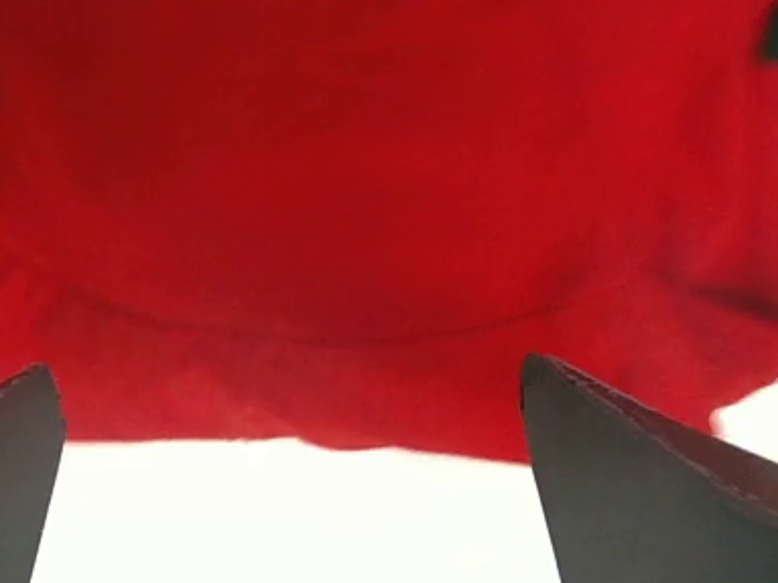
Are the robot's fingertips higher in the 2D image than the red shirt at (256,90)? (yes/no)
No.
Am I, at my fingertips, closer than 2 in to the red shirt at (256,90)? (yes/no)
No.
